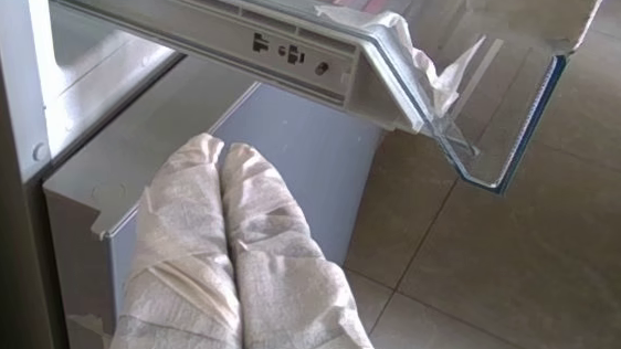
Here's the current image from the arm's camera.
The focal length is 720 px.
Tell me the depth offset from the spot at pixel <91, 187> to the spot at pixel <604, 176>. Give it in inches. Just the number.
54
Tell me the depth offset from the spot at pixel <282, 135> to the spot at pixel <561, 162>. Give it in inches. Just the number.
47
Tell me the depth offset from the spot at pixel <44, 209> to the spot at pixel <579, 213>. Give it in inches. Just the number.
49
please estimate depth for the spot at pixel <84, 64>
Give it in inches. Just the number.
16
